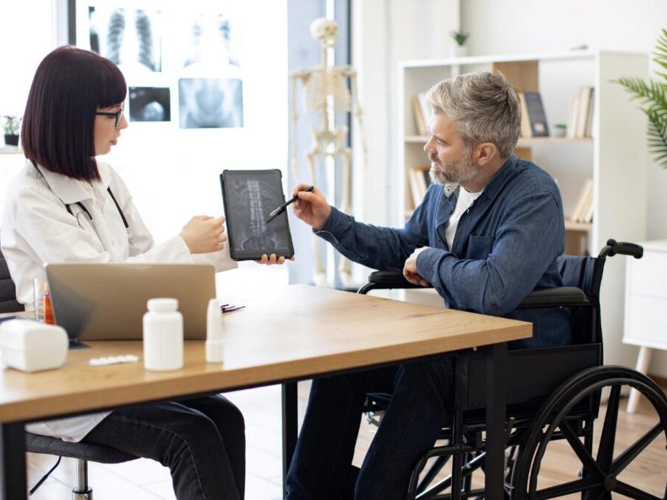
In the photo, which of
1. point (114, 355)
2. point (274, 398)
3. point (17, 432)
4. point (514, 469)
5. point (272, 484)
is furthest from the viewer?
point (274, 398)

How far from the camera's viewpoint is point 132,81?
4.32 m

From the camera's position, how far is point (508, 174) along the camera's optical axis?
2.34 meters

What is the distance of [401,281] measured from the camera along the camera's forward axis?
250cm

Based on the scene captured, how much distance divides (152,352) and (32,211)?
0.67 meters

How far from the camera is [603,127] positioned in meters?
4.01

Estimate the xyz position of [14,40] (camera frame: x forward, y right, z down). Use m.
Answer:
(3.94, -1.33, -0.87)

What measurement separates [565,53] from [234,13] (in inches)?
64.4

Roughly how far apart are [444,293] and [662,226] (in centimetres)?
244

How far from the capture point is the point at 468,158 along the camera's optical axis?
7.66ft

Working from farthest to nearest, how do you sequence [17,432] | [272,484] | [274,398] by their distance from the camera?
1. [274,398]
2. [272,484]
3. [17,432]

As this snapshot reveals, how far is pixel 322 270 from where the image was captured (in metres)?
4.78

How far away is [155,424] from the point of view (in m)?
1.87

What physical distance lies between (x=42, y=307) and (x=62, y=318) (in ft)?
0.82

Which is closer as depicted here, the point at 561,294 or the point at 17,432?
the point at 17,432

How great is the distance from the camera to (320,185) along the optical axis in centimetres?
510

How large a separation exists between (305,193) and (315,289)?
25cm

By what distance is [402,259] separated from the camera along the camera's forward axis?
8.57 feet

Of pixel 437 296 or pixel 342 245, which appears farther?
pixel 437 296

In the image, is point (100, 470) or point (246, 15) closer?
point (100, 470)

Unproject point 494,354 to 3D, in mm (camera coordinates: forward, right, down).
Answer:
(1935, 328, 213)

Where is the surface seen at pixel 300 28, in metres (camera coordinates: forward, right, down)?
(4.95, -0.17, -1.16)

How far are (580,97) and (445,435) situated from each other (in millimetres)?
2467
